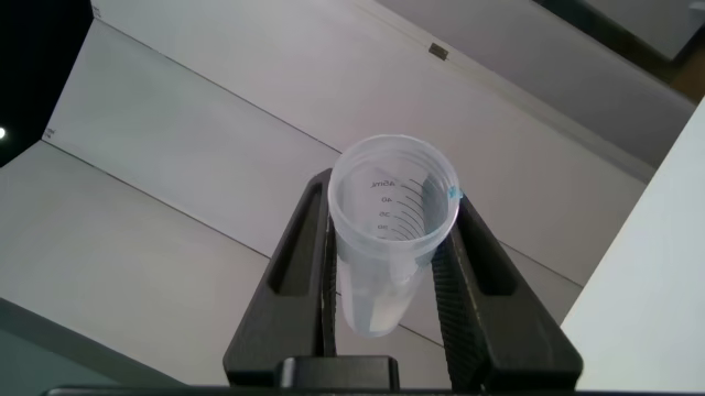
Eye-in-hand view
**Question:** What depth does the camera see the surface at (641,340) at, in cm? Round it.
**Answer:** 26 centimetres

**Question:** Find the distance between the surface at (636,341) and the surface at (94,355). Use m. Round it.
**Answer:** 1.11 metres

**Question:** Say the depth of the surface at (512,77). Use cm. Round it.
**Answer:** 99 centimetres

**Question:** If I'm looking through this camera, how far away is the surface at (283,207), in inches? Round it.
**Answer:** 44 inches

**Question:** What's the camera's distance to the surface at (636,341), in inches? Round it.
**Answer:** 10 inches

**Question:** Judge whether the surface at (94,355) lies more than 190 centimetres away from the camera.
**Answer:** nope

